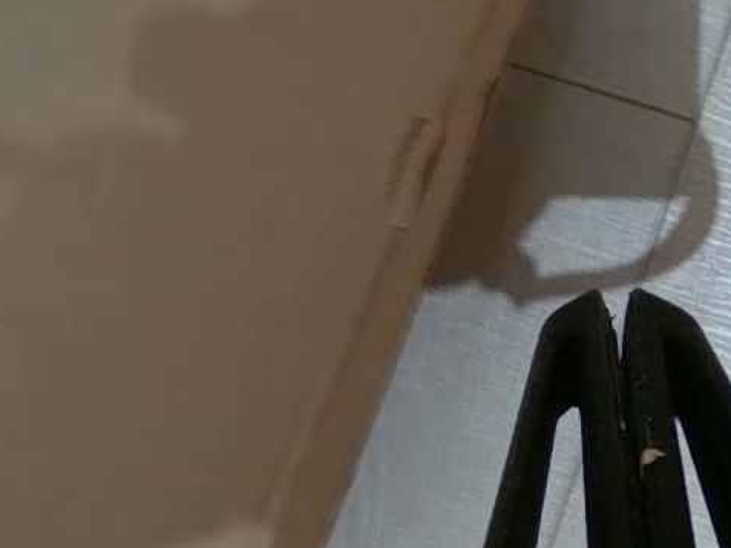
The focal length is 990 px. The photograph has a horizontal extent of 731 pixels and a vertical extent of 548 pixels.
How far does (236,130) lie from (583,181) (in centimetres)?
12.0

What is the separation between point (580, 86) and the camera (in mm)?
274

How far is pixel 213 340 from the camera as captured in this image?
0.20m

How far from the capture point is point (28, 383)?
0.685ft

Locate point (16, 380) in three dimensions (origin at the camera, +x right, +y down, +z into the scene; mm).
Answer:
(-68, 22, 210)

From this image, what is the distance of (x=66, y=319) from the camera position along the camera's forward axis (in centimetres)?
20.6

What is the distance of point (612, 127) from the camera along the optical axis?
0.899 feet

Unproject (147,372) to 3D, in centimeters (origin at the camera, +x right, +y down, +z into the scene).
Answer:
(-4.2, 2.0, 20.2)

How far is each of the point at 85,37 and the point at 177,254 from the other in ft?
0.14

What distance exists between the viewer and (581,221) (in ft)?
0.92

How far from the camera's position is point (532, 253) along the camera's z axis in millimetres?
286

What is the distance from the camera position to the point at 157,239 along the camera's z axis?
0.20 m

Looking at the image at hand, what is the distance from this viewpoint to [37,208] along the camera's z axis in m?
0.21

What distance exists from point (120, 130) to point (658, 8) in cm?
14.9

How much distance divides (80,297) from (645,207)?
154mm

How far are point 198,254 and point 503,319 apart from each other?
0.393ft

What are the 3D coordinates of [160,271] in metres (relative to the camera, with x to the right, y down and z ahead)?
(-0.038, 0.000, 0.200)
